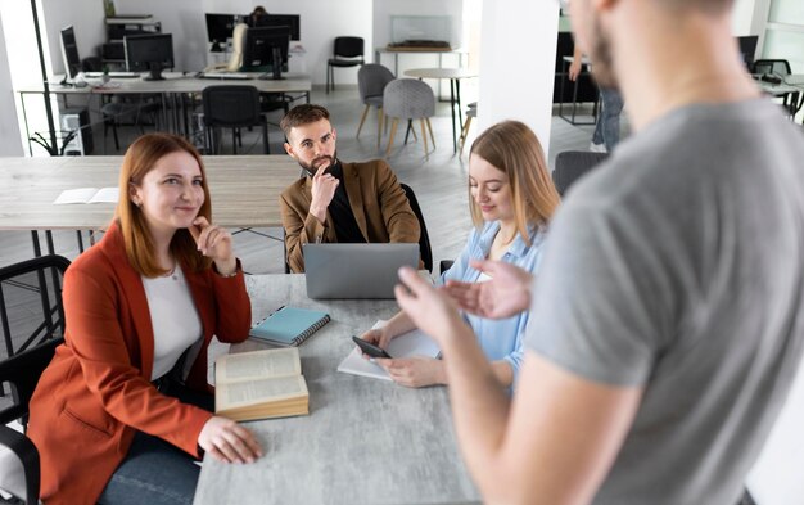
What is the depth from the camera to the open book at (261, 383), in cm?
162.2
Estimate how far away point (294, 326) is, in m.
1.963
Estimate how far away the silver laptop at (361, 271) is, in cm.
211.1
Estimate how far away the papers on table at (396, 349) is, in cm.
181.2
